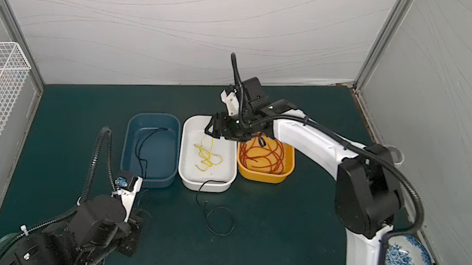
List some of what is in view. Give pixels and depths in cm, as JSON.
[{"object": "black cable", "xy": [161, 127], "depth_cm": 110.0}]
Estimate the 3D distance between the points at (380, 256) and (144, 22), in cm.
87.2
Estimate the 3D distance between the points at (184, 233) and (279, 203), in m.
0.285
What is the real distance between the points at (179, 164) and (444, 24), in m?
0.790
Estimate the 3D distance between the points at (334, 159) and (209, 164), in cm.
49.8
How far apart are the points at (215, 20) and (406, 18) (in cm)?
58.7
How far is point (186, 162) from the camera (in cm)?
102.4
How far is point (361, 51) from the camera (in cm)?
116.7
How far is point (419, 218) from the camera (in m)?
0.470
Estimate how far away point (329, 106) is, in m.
1.239
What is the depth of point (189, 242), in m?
0.876
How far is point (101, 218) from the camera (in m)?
0.480
